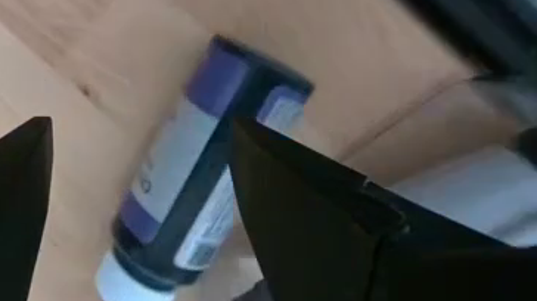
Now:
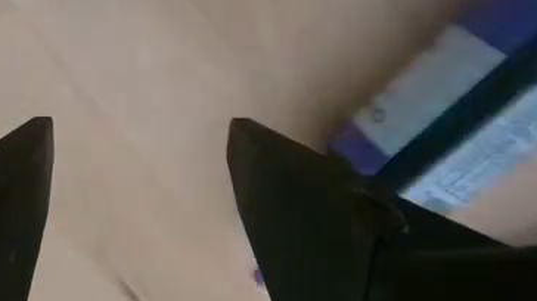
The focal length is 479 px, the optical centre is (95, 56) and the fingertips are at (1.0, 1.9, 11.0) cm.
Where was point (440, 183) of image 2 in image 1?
[200, 235]
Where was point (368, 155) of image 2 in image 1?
[147, 225]
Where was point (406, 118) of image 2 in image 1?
[167, 183]
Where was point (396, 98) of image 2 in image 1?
[155, 167]
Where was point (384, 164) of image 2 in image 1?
[158, 230]
